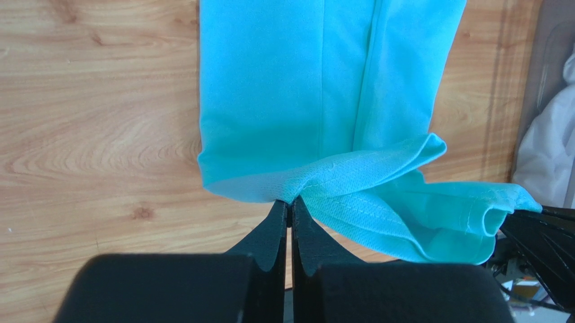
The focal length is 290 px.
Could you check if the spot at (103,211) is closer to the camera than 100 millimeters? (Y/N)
N

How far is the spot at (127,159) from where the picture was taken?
240 millimeters

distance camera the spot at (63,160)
226 millimeters

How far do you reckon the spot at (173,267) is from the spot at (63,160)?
255 millimeters

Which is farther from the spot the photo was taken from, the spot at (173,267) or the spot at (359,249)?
the spot at (359,249)

